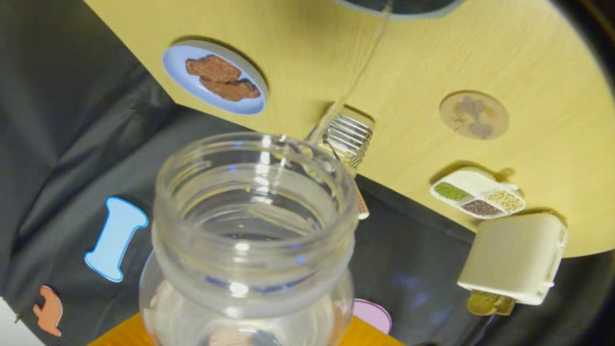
Q: Is the spot at (153, 36) or is the spot at (404, 322) the farther one from the camera?
A: the spot at (404, 322)
Q: In terms of distance to the camera, which is greater: the spot at (423, 172) or the spot at (47, 290)?
A: the spot at (47, 290)
Q: Can you tell how far the spot at (118, 84) is from the camera? Answer in centimeters.
A: 73.5 cm
Q: What's the 3D distance the spot at (390, 226) to the spot at (378, 166)? Answer in centimeters.
A: 23.7 cm
Q: Say the depth of the spot at (390, 226). Answer in centimeters.
A: 67.0 cm
Q: Find the distance between the spot at (378, 166) and the camera. Answer in centimeters.
A: 52.6 cm
Q: Give an estimate of the distance between the spot at (153, 36) and the spot at (423, 172). Answer in centimeters.
A: 52.2 cm
